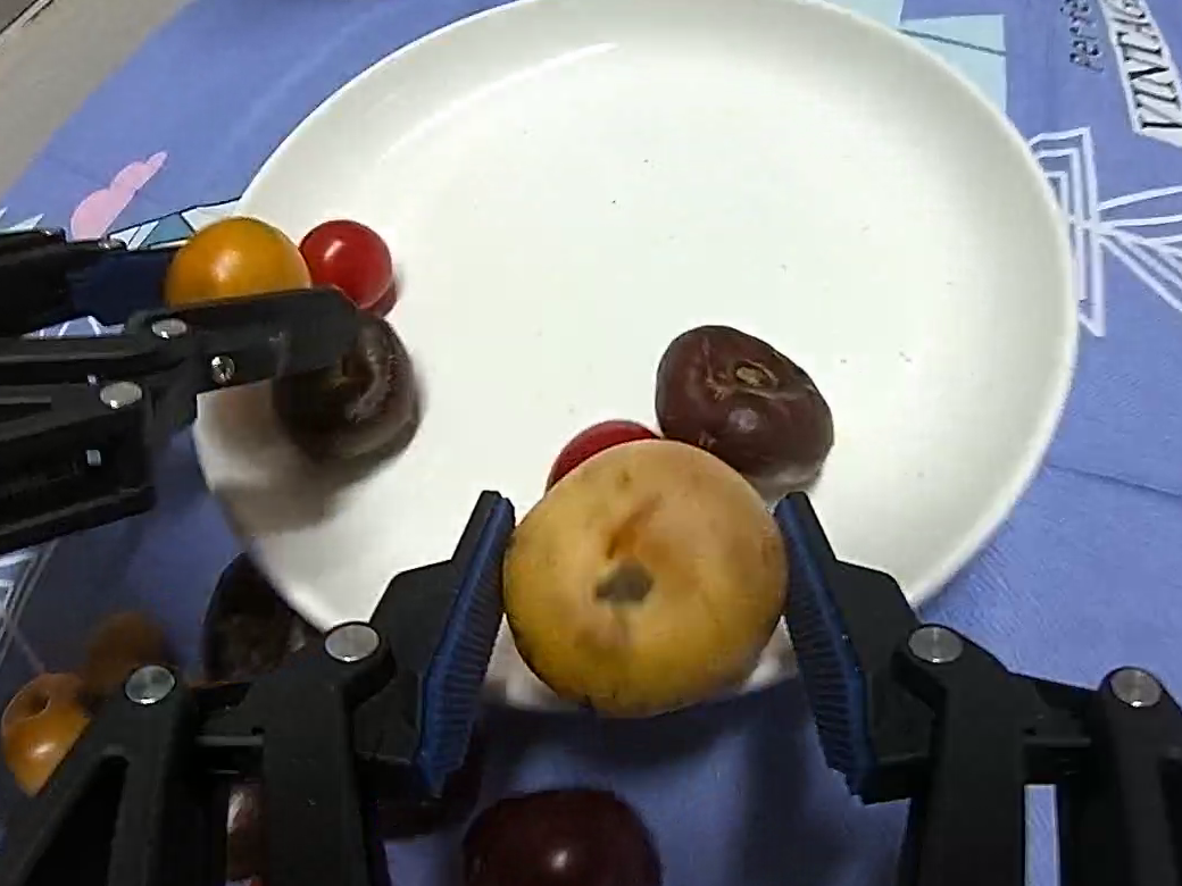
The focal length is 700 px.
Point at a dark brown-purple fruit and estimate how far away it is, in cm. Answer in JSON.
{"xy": [737, 398], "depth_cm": 14.6}
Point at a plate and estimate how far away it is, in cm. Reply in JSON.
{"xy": [591, 173], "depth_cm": 24.0}
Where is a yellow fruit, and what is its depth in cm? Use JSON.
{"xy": [648, 567], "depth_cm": 9.8}
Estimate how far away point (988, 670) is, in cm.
6.9
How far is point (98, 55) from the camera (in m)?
0.94
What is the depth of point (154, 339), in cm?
10.0
